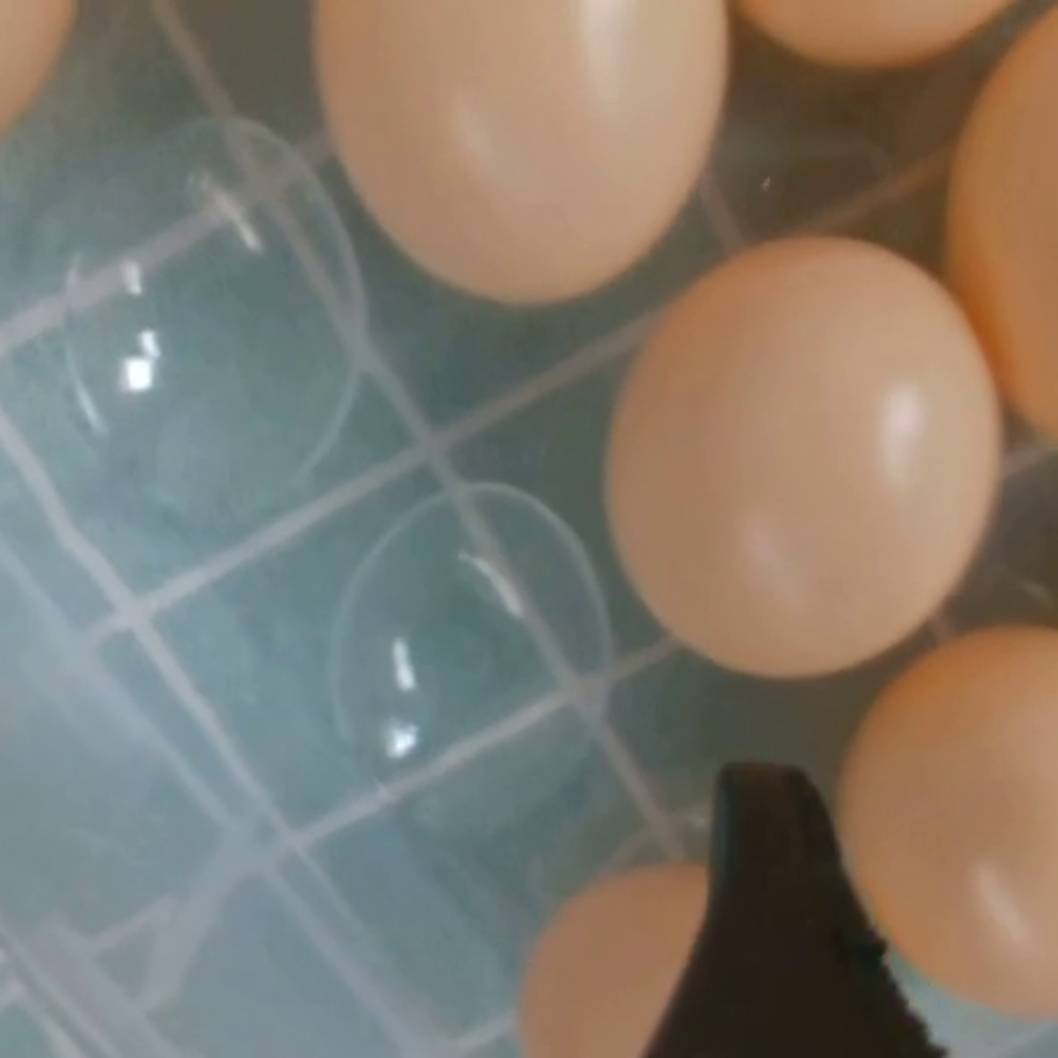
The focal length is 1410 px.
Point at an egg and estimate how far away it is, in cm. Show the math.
Location: (522, 140)
Endpoints: (338, 151), (708, 151)
Size in pixels = 708 - 338 = 370 px
Actual size ≈ 3.9 cm
Distance from the camera = focal length * actual size / size in pixels = 1410 * 3.9 / 370 = 14.9 cm
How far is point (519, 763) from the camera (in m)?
0.201
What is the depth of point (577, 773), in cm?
20.1
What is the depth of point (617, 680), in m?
0.197
